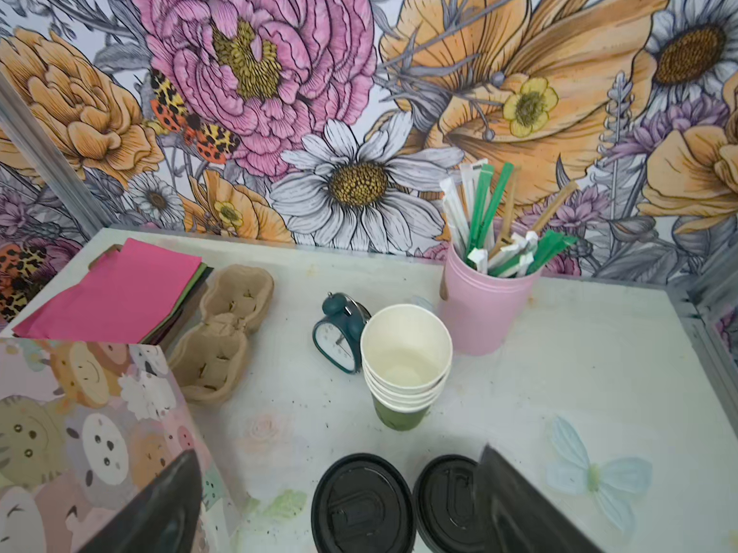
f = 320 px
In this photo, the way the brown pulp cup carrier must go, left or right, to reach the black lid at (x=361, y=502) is right.
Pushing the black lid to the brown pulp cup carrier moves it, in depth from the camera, farther
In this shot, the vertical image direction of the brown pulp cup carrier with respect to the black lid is up.
